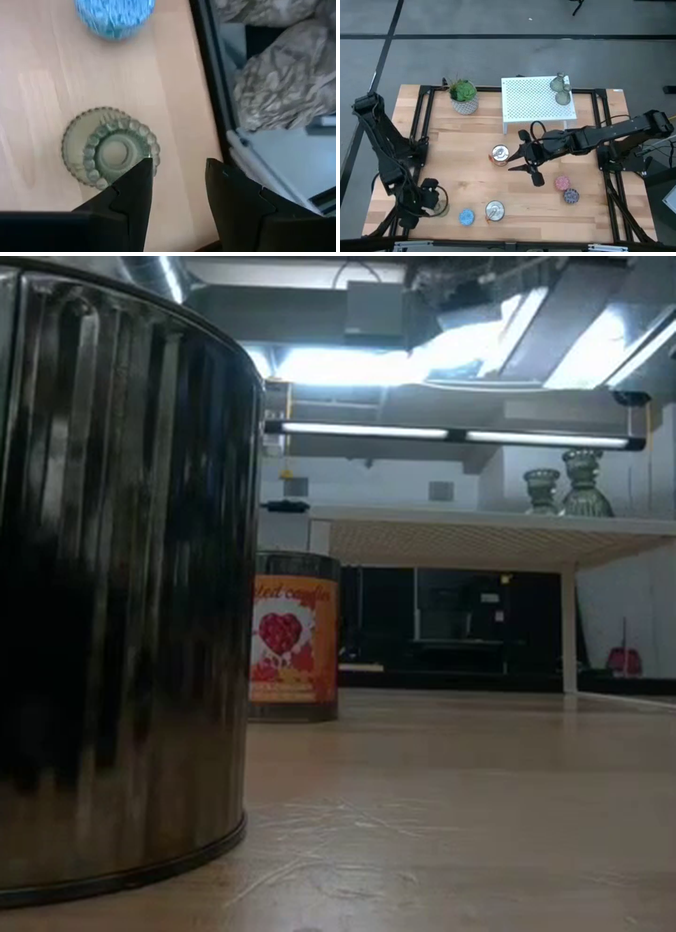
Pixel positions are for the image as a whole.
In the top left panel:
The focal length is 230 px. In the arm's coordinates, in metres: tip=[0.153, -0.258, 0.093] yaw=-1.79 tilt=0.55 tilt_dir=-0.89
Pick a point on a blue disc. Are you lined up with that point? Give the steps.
Blue disc: at (115, 16)
Spot straight below the gripper: (127, 157)
Gap right in the image: about -0.020 m
Gap up in the image: about 0.108 m
Image right, in the arm's axes = (cos(yaw), sin(yaw)) = (cos(-1.79), sin(-1.79)) = (-0.217, -0.976)
Image up, in the arm's axes = (-sin(yaw), cos(yaw)) = (0.976, -0.217)
Move = gap right * image right + gap up * image up = -0.020 * (-0.217, -0.976) + 0.108 * (0.976, -0.217) = (0.110, -0.004) m
New position = tip + move = (0.153, -0.258) + (0.110, -0.004) = (0.263, -0.262) m
Distance to move = sqrt(0.110^2 + (-0.004)^2) = 0.110 m
Lined up (within 0.02 m)? 0.110 >= 0.02, so no
